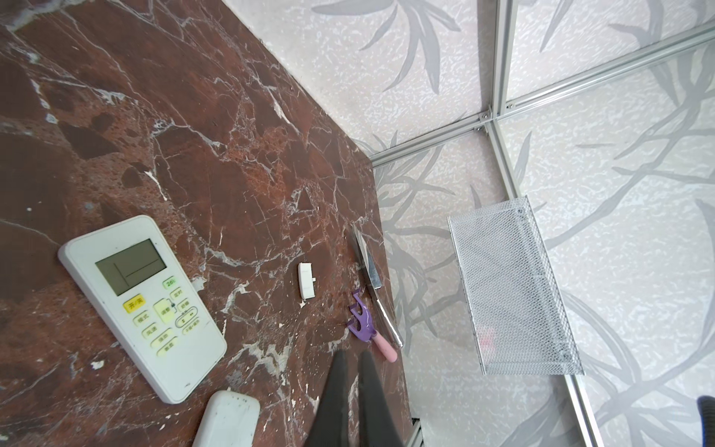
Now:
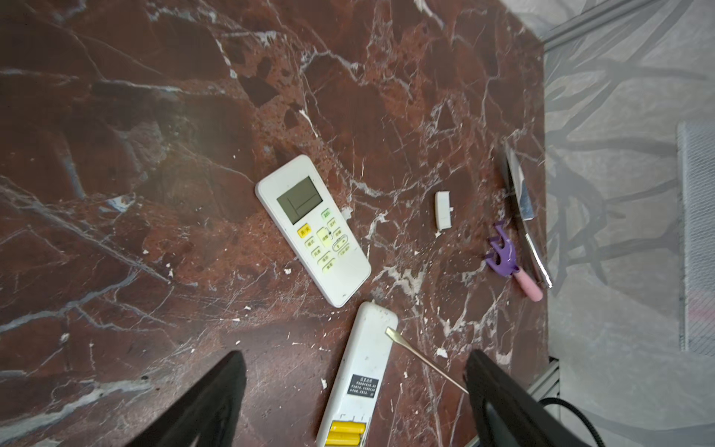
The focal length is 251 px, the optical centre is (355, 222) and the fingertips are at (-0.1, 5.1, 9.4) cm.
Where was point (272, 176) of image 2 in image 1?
[91, 236]
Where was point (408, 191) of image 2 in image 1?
[271, 261]
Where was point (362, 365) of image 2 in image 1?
out of view
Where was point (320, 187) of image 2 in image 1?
[164, 252]
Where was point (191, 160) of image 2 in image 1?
out of view
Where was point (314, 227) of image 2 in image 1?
[150, 298]
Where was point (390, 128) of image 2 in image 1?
[252, 202]
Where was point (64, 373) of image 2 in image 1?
out of view
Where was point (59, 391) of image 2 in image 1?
out of view
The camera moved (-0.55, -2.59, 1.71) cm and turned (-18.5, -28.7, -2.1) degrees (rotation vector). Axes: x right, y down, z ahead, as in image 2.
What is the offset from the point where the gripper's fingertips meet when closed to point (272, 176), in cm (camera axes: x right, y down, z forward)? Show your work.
Match in image 1: (91, 236)
Lens distortion: small, but non-square pixels can throw off triangulation
Estimated depth ≈ 20.3 cm
Right of the camera ≈ -6.8 cm
Down from the camera ≈ -3.5 cm
From the fingertips = (right, down, depth) − fingertips = (-6.8, -3.5, 20.3) − (-0.1, 5.1, 9.4) = (-6.7, -8.6, 10.9) cm
Would closing now pinch that exact spot? no
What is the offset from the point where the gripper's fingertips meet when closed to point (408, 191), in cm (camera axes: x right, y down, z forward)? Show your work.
Match in image 1: (271, 261)
Lens distortion: small, but non-square pixels can throw off triangulation
Estimated depth ≈ 31.9 cm
Right of the camera ≈ 6.7 cm
Down from the camera ≈ -3.7 cm
From the fingertips = (right, down, depth) − fingertips = (6.7, -3.7, 31.9) − (-0.1, 5.1, 9.4) = (6.8, -8.8, 22.5) cm
Would closing now pinch that exact spot? no
